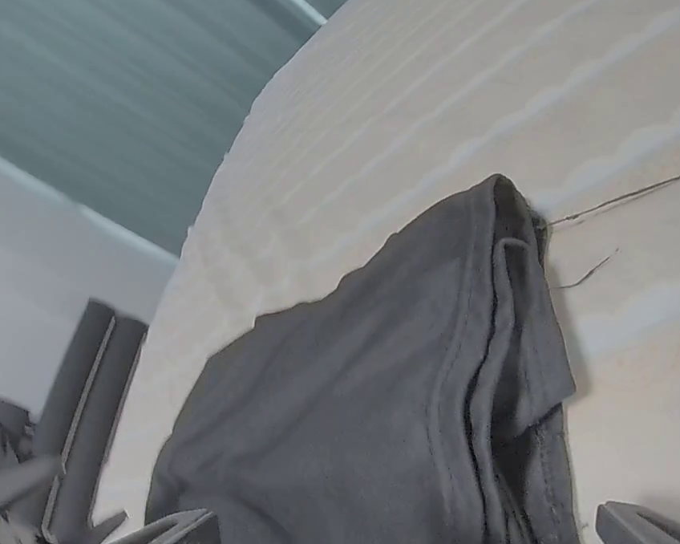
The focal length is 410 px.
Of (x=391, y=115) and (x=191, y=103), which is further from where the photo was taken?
(x=191, y=103)

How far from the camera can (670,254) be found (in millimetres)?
119

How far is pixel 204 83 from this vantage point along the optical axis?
1664mm

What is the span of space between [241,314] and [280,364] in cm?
19.0

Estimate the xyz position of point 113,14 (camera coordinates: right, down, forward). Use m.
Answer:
(-0.917, -1.022, 1.431)

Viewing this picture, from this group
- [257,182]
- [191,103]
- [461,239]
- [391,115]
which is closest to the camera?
[461,239]

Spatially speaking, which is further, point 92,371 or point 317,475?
point 92,371

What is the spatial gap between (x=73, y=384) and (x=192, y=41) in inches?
61.34

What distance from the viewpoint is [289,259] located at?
379mm

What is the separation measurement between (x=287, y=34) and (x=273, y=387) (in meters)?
1.620

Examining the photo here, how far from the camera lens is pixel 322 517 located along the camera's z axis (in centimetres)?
14.8

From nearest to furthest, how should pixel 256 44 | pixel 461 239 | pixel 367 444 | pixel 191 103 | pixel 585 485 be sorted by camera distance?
pixel 585 485 → pixel 367 444 → pixel 461 239 → pixel 256 44 → pixel 191 103

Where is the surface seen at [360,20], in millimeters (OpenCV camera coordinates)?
(30, -499, 765)

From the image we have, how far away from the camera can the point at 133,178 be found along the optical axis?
2.008 m

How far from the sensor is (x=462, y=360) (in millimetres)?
134

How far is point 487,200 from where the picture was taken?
6.20 inches

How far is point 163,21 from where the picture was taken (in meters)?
1.467

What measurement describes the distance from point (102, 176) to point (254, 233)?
190.3cm

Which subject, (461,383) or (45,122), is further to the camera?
(45,122)

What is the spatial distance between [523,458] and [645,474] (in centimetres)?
3.9

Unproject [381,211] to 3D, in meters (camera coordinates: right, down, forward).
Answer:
(0.029, -0.043, 0.294)

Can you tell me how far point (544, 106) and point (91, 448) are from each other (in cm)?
207.3

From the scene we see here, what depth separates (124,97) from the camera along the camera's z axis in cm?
170.0
